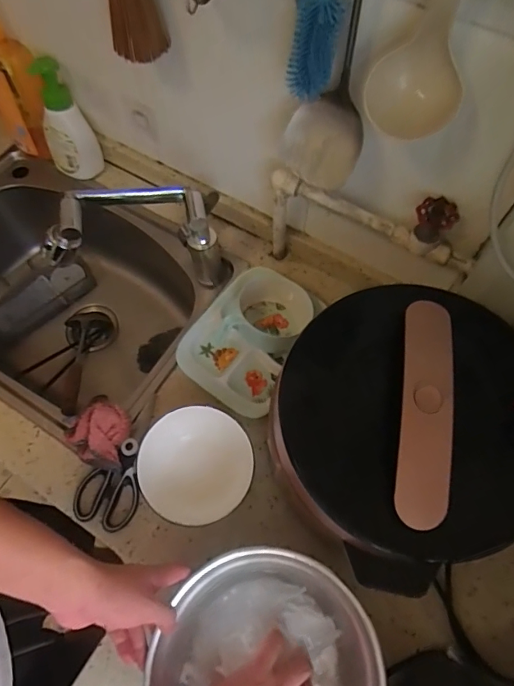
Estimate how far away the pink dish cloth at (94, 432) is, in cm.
64.0
